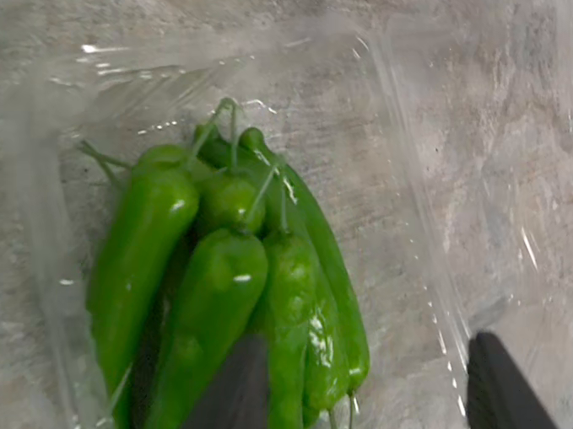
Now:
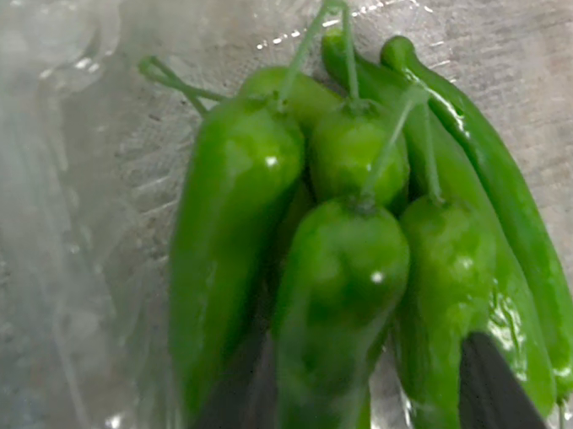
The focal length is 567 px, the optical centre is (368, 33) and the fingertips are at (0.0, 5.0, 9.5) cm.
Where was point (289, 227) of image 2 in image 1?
[184, 253]
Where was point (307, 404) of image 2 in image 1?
[193, 370]
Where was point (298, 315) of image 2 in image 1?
[196, 308]
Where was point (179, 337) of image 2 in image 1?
[95, 337]
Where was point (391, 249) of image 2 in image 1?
[259, 261]
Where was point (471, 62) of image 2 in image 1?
[299, 150]
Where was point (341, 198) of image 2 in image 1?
[227, 227]
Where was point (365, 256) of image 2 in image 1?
[245, 262]
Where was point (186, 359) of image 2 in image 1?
[100, 353]
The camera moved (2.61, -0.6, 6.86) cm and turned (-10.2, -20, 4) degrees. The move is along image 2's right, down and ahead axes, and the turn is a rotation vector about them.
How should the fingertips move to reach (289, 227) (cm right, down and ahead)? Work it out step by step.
In image 1: (184, 253)
Lens distortion: small
Corrected for the turn = (184, 253) rotated by (10.2, 20, -4) degrees = (403, 140)
Shift in x = 403 - 289 = 114 px
Pixels from centre = 403 - 368 = 35 px
Depth = (focal length * move right - pixels from centre * move ahead) / shift = (567 * 2.61 - 35 * 6.86) / 114 = (1479.87 - 240.1) / 114 = 1239.77 / 114 = 10.9 cm
Right of the camera ~ -1.5 cm
Down from the camera ~ 3.5 cm
Offset = (right, down, depth) - fingertips = (-1.5, 3.5, 10.9) - (0.0, 5.0, 9.5) = (-1.5, -1.5, 1.4) cm
Between the fingers? no
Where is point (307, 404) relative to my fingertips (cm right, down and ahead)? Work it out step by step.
In image 1: (193, 370)
Lens distortion: small
Corrected for the turn = (193, 370) rotated by (10.2, 20, -4) degrees = (420, 239)
Shift in y = 239 - 404 = -165 px
Pixels from centre = 239 - 33 = 206 px
Depth = (focal length * move down - pixels from centre * move ahead) / shift = (567 * (-0.6) - 206 * 6.86) / (-165) = (-340.2 - 1413.16) / (-165) = -1753.36 / (-165) = 10.6 cm
Right of the camera ~ -1.1 cm
Down from the camera ~ 6.5 cm
Offset = (right, down, depth) - fingertips = (-1.1, 6.5, 10.6) - (0.0, 5.0, 9.5) = (-1.1, 1.5, 1.1) cm
Between the fingers? maybe
